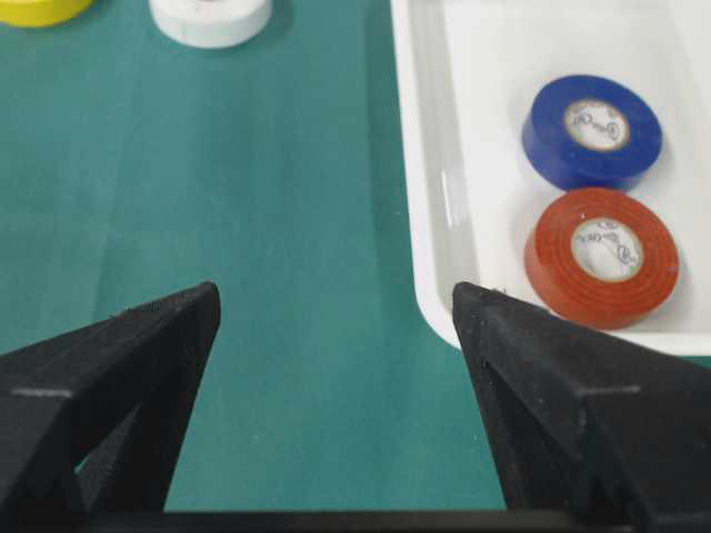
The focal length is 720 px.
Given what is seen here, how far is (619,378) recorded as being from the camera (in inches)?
3.66

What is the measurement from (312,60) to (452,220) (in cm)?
13.5

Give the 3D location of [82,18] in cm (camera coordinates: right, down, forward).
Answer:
(-16.2, -15.7, 43.4)

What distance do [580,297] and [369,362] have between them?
0.105m

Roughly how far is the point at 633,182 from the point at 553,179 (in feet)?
0.138

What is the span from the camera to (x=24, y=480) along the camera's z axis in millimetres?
79

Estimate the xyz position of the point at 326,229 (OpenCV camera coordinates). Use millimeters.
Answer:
(-13, -26, 375)

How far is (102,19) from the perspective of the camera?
43.5 centimetres

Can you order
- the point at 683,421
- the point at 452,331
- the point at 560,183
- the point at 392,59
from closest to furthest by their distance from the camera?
the point at 683,421 → the point at 452,331 → the point at 560,183 → the point at 392,59

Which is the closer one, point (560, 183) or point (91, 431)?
point (91, 431)

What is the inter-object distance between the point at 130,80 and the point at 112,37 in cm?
3.7

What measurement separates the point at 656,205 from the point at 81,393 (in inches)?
14.71

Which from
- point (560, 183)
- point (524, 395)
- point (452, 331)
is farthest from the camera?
point (560, 183)

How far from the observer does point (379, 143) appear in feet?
1.330

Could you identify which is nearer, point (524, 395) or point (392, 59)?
point (524, 395)

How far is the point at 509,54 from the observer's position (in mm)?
447

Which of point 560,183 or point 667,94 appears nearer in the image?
point 560,183

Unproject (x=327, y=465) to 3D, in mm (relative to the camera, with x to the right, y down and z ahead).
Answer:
(-10, 82, 317)

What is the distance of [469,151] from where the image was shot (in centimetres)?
40.7

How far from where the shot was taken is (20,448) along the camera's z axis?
0.079m

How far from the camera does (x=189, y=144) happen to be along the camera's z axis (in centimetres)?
39.5

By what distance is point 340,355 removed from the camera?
1.121 feet
